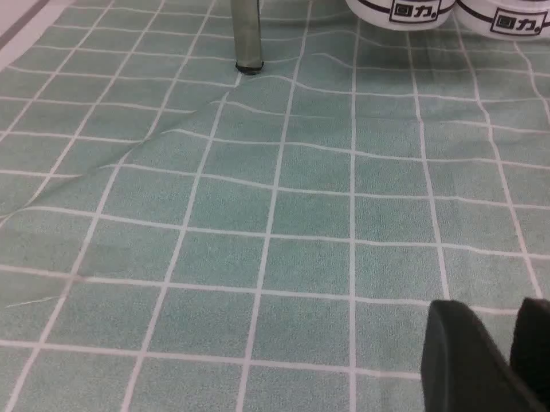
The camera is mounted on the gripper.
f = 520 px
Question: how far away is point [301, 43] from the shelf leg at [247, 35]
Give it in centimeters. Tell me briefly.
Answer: They're about 6.5 centimeters apart.

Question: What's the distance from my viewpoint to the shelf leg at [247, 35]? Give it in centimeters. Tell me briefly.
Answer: Roughly 40.2 centimeters.

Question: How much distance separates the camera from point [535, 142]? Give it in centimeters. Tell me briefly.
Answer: It's roughly 35.4 centimeters from the lens.

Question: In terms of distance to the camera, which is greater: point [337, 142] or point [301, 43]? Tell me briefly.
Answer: Point [301, 43], I'd say.

